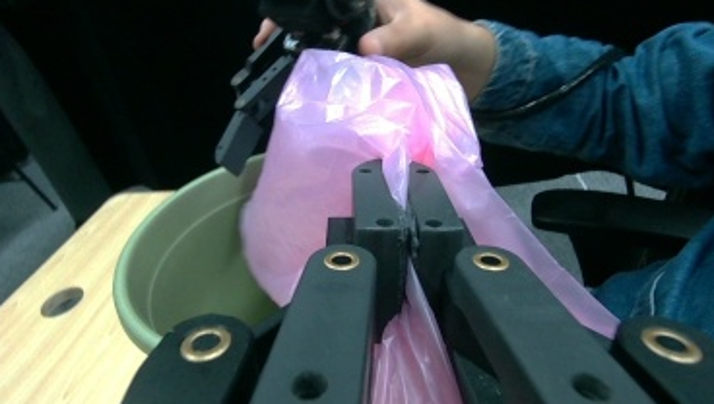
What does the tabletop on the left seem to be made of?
Light-coloured wood
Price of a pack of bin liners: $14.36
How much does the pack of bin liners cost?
$14.36
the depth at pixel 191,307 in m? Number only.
0.332
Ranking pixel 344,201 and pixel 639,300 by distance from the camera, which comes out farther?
pixel 639,300
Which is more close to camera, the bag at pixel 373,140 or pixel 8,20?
bag at pixel 373,140
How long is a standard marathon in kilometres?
About 42.2 kilometres
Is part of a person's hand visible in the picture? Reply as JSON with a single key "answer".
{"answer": "yes"}
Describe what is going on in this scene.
A black gripper is holding a thin pink plastic bag beside a green bin on a light wooden surface. Behind it, a person in a denim sleeve is holding another black device near the bag.
